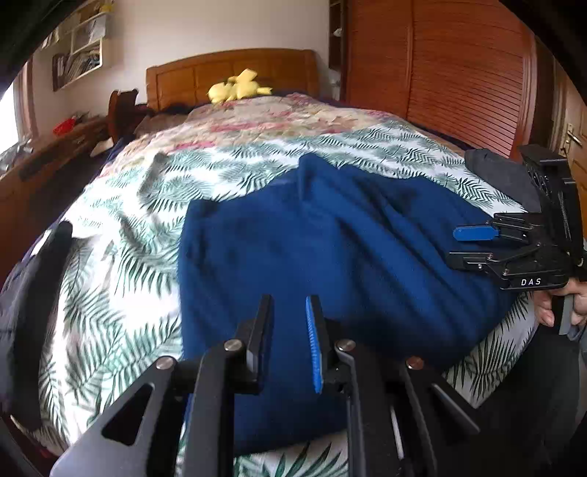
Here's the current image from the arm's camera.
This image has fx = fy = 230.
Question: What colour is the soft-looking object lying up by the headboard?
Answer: It is yellow.

Question: Along the viewing direction, how far away is the blue garment located at (330, 250)? No need to be exact.
Answer: 8 inches.

Question: Using depth, how far is the leaf-print bedspread located at (121, 257) from the spot at pixel (327, 90)? No need to be exact.
Answer: 86 inches.

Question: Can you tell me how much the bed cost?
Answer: No, I can't tell its price from here.

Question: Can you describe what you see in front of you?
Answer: A dark blue piece of clothing or cloth is spread out on a bed with a patterned cover, with your black gripper in the foreground, another hand-held gripper on the right, and a yellow soft-looking object near the wooden headboard.

